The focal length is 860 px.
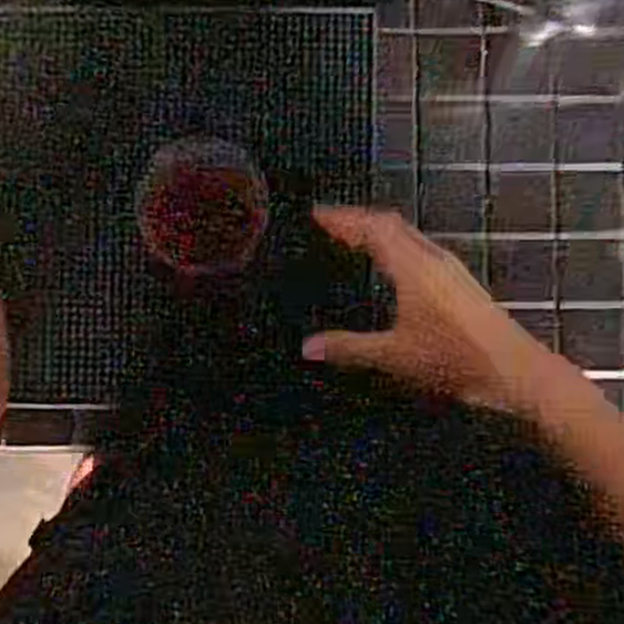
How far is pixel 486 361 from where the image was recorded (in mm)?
517

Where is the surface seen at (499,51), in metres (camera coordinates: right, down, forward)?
(0.136, -0.192, 0.647)

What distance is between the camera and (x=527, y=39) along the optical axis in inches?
25.43

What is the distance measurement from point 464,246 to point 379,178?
8.3cm

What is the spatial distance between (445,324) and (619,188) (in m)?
0.207

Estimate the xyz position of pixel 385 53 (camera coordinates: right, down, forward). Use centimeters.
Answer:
(5.2, -19.0, 63.9)

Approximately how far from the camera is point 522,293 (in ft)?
2.167

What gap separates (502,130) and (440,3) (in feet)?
0.337

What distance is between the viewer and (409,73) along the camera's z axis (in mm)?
642

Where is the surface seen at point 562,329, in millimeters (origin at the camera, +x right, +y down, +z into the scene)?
(186, 13, 660)

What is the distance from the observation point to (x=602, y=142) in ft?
2.145

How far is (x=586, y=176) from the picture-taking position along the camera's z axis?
65.1cm

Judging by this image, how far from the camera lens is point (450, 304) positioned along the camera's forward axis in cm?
53.5

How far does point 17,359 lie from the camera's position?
581 mm

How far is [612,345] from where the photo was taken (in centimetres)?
65.7

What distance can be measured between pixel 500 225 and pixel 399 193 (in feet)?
0.264
